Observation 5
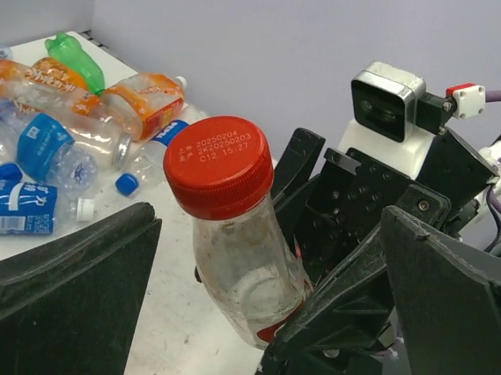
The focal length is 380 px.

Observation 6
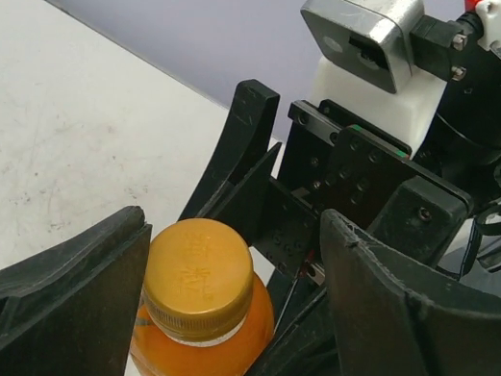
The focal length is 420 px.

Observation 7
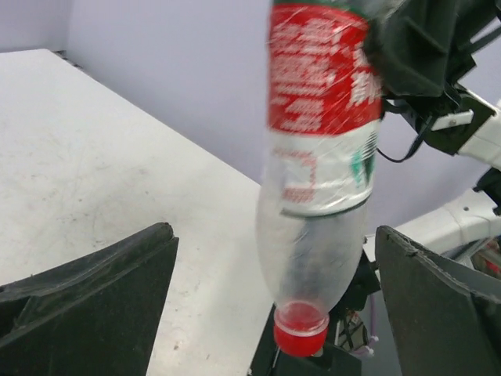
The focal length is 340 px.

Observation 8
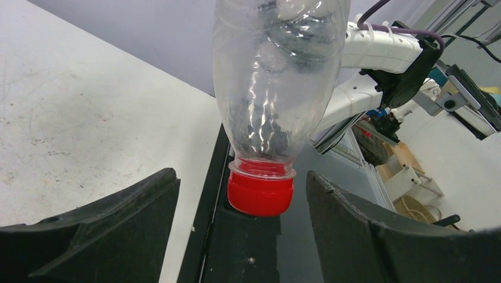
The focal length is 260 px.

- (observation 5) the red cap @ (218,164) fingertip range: 0.029m
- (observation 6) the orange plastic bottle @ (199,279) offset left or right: left: 0.010m
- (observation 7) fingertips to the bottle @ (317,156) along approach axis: 0.020m
